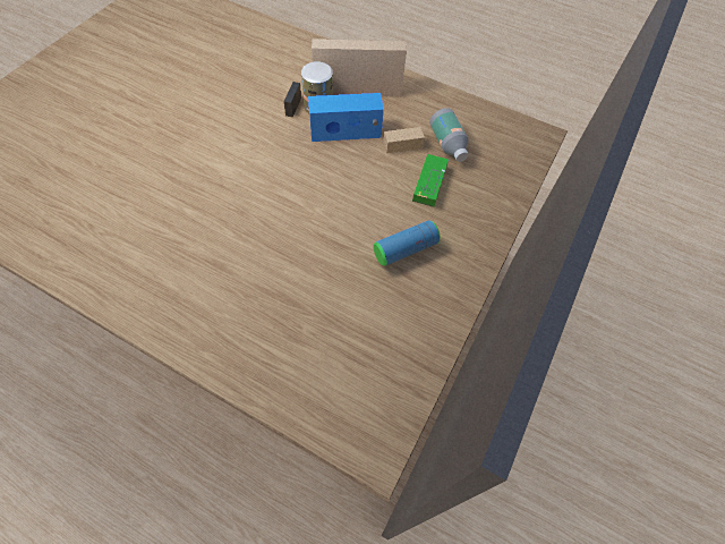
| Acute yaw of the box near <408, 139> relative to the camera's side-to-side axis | 12° |
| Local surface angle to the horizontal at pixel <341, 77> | 90° |
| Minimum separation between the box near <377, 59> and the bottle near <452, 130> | 134 mm |
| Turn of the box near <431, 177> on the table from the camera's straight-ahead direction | 15° |
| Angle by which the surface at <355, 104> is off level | 1° |
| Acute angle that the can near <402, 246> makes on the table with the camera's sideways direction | 27° |
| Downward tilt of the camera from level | 60° |
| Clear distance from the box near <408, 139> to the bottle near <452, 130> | 30 mm |
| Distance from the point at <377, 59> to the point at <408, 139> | 215 mm |
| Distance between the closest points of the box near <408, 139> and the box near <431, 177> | 41 mm |
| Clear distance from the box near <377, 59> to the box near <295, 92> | 34 mm |
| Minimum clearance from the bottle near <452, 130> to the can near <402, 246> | 197 mm |
